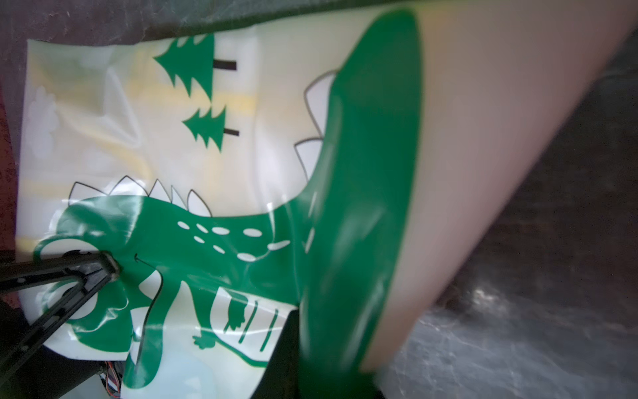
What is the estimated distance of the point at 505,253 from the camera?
99 millimetres

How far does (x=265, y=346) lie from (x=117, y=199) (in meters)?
0.12

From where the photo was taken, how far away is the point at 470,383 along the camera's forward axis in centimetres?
11.4

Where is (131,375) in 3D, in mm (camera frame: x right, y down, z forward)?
(-127, 115, 155)

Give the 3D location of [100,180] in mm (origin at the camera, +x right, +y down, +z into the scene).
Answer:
(-124, -9, 129)

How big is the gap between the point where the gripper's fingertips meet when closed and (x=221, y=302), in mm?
65

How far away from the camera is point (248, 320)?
12.6 centimetres

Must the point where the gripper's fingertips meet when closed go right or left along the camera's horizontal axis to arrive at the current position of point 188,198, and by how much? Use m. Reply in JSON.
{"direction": "left", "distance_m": 0.069}

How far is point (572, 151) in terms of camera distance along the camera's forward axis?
86 mm

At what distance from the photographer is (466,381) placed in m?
0.11

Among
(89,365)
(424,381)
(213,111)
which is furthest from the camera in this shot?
(89,365)

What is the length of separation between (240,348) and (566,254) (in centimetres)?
15.9

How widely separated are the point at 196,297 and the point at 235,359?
0.04 m

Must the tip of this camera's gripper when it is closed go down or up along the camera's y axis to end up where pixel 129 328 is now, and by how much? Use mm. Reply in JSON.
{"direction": "down", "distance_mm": 31}

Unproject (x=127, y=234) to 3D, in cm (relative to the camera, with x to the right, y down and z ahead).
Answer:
(-11.3, 2.1, 13.4)

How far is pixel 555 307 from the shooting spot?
3.71 inches

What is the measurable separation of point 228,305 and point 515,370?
5.78 inches

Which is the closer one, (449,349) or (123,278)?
(449,349)

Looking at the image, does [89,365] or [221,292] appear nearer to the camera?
[221,292]

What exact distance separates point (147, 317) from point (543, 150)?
0.733ft

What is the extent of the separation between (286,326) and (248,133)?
73mm

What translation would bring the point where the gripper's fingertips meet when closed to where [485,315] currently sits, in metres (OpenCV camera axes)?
(0.081, 0.002, 0.011)

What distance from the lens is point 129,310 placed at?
0.480 ft

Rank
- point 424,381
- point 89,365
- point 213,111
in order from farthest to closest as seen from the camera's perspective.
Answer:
1. point 89,365
2. point 424,381
3. point 213,111

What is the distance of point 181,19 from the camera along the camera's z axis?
14.9 centimetres

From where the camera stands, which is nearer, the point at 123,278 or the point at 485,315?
the point at 485,315

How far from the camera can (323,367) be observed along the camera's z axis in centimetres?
6.7
